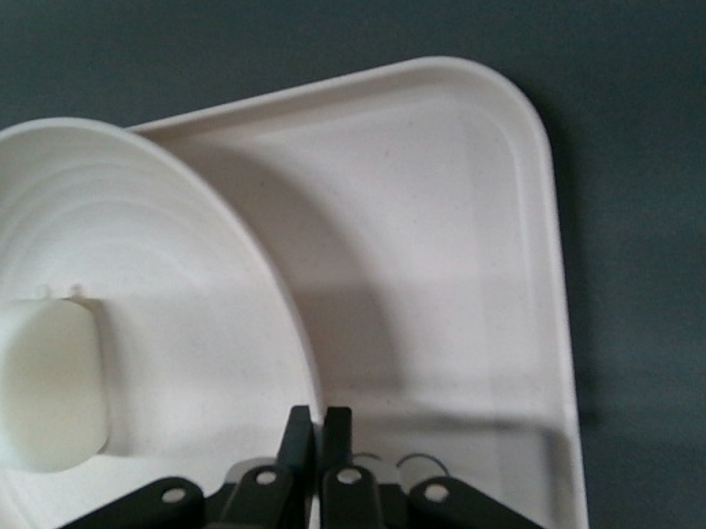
From the camera, the plate near x=175, y=271 is more distant than the tray near x=450, y=230 by 3.4 centimetres.
Out of the surface at x=475, y=103 and the surface at x=3, y=301, closest to the camera is the surface at x=475, y=103.
The range from the camera to the bun near x=26, y=387 is 17.4 centimetres.
From the bun near x=26, y=387 to the surface at x=475, y=103 it is 17.1 centimetres.
From the camera's viewpoint, the farther of the surface at x=627, y=398 and the surface at x=185, y=118 is the surface at x=185, y=118.
